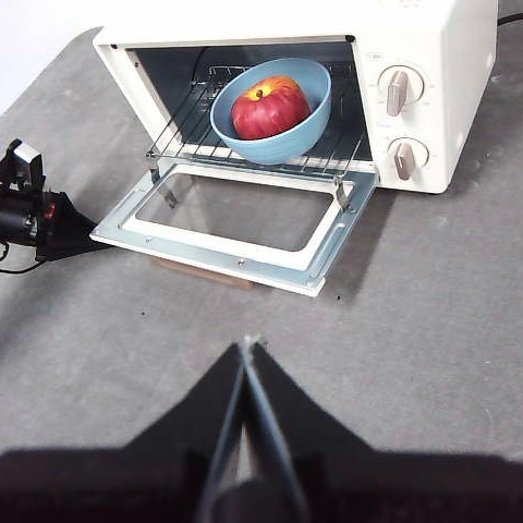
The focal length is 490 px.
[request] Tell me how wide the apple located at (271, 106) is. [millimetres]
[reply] Best guess: 72 mm.
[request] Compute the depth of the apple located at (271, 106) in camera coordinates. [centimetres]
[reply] Roughly 44.5 cm.
